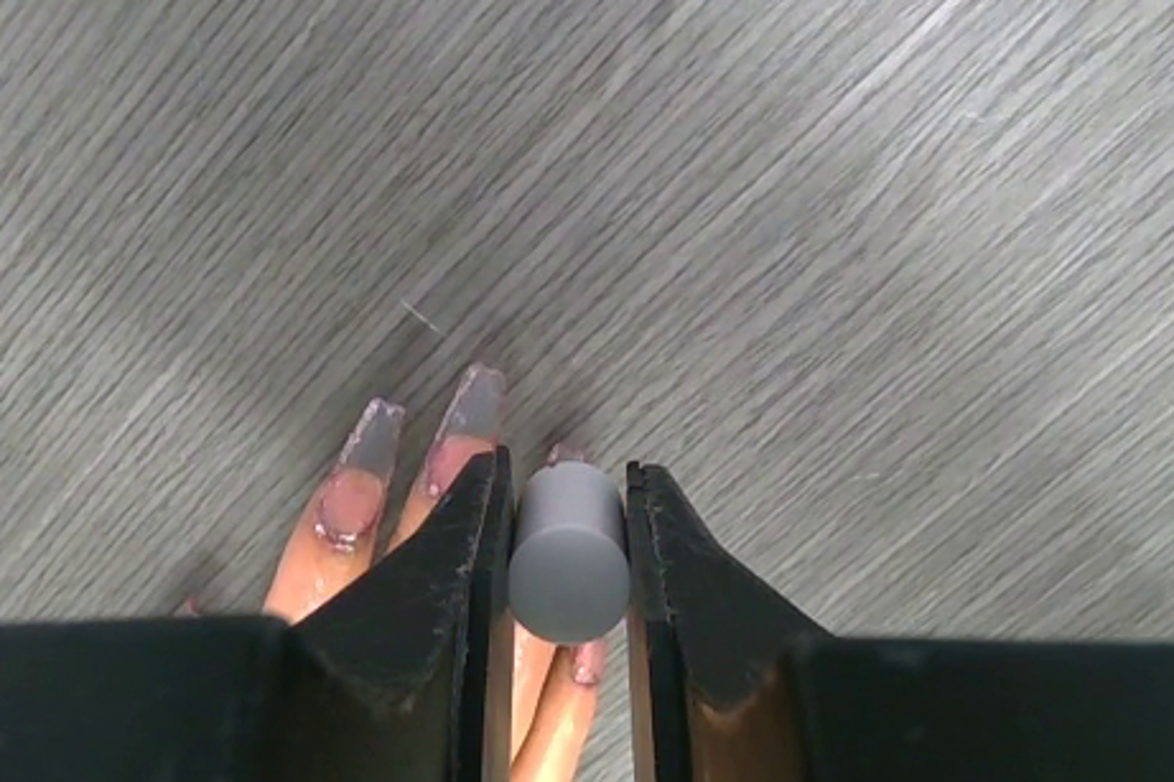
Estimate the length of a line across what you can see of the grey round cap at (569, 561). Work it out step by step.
Physical size ≈ 2.5 cm
Edges: (569, 462), (569, 643)
Size in pixels = 643 − 462 = 181 px
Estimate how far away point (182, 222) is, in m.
0.16
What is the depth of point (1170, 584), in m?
0.19
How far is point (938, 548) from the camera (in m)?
0.19
